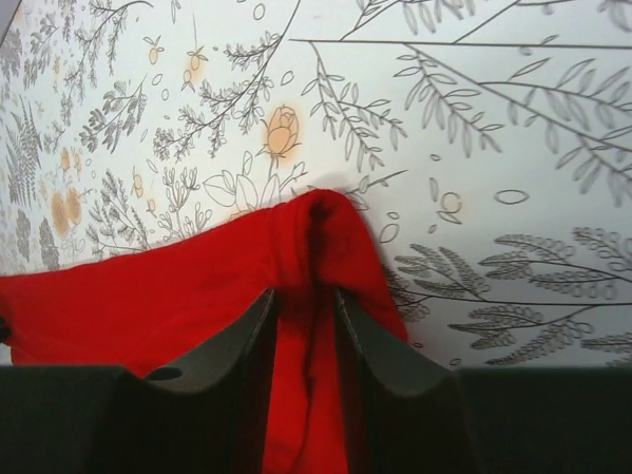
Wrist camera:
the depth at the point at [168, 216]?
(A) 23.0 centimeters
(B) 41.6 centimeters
A
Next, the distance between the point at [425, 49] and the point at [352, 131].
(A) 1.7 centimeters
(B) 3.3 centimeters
B
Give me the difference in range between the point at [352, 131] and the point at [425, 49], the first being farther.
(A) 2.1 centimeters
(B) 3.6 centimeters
A
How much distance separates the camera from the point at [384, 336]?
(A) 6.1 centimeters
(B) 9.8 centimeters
B
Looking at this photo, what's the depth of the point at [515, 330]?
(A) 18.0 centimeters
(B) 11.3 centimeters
B
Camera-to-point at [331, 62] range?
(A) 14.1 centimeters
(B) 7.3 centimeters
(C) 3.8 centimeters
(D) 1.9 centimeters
A
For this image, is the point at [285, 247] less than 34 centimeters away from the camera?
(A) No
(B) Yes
B
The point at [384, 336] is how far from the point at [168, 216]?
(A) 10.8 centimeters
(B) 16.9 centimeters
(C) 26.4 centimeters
B
